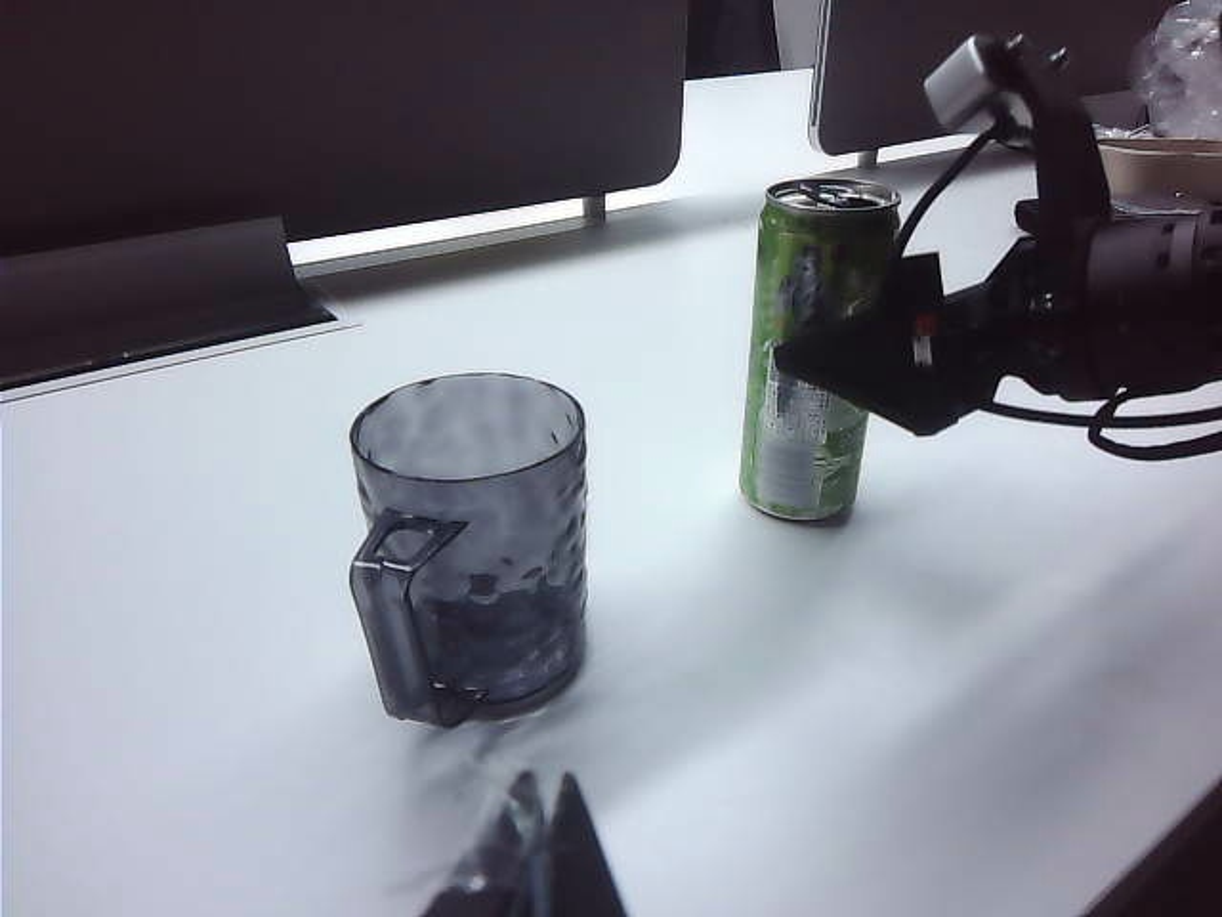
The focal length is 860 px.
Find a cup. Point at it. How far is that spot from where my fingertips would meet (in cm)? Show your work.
Where the fingertips would meet: at (542, 808), depth ≈ 9.5 cm
Cup: at (468, 547), depth ≈ 25.6 cm
Ahead = object depth - fingertip depth = 25.6 - 9.5 = 16.1 cm
Right of the fingertips ≈ -3.8 cm
Down from the fingertips ≈ -1.2 cm
Distance = √(ahead² + right² + down²) = √(16.1² + (-3.8)² + (-1.2)²) = 16.6 cm
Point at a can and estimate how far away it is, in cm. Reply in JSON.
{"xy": [804, 455], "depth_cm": 38.0}
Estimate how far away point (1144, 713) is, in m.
0.300
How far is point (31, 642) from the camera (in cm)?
33.2
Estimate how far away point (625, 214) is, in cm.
88.0
